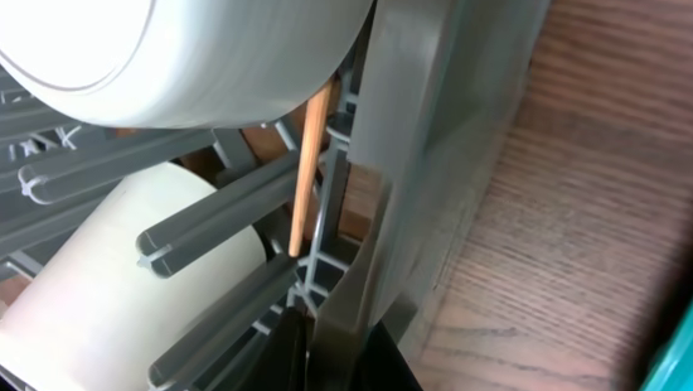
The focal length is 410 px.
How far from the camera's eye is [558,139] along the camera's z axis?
0.139 metres

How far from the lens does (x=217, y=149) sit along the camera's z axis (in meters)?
0.182

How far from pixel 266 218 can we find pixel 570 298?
12.8cm

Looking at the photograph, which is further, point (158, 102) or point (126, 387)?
point (126, 387)

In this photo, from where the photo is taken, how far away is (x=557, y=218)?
0.149 meters

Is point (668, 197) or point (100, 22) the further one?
point (668, 197)

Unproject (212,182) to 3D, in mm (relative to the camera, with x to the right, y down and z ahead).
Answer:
(-64, -6, 192)

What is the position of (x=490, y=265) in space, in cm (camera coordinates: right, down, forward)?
(5.8, 2.8, 16.8)

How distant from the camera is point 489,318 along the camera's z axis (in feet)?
0.582

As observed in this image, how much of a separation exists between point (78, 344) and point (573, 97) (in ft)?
0.605

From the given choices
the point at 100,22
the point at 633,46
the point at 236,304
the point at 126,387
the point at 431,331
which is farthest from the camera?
the point at 431,331

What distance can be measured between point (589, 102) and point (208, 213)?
0.127 metres

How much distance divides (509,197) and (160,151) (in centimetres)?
13.6

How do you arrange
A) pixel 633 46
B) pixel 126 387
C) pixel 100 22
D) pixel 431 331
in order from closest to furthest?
pixel 100 22, pixel 633 46, pixel 126 387, pixel 431 331

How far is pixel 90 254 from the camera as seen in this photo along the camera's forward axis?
0.488 feet

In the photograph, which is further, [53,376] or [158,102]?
[53,376]

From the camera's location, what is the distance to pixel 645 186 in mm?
133

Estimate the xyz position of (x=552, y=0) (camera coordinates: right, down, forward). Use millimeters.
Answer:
(63, -59, 125)

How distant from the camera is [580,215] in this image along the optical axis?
14.5 centimetres

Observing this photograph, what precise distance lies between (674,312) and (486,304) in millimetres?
62

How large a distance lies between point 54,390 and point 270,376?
0.123 meters

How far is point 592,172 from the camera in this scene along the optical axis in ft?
0.453

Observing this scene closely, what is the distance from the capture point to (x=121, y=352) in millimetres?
140
